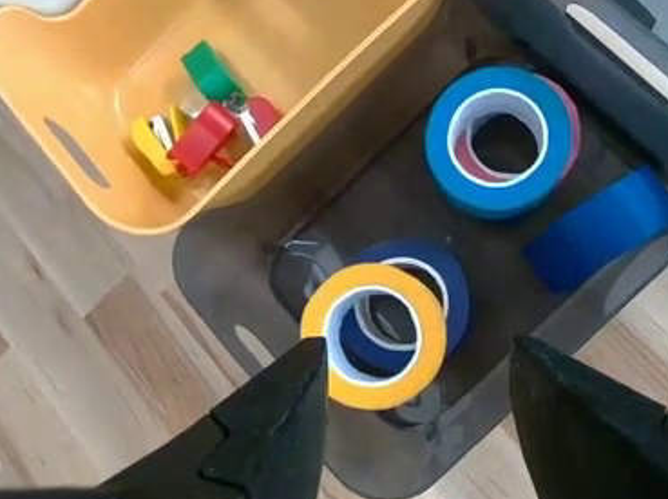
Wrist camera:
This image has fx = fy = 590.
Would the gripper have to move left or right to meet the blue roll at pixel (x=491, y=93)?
Right.
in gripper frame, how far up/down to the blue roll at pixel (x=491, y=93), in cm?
Up: 3.3 cm.
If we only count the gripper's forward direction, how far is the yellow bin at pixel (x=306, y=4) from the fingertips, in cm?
25.5 cm.
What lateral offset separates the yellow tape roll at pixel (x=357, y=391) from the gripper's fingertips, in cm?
Left: 1.6 cm.
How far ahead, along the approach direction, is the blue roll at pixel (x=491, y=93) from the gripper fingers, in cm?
16.2 cm.
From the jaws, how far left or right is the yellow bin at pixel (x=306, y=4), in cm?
Left: 4.6 cm.
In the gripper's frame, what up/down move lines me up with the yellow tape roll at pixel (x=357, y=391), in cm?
Down: 8.1 cm.
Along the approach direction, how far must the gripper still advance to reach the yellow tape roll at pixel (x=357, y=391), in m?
0.111 m.
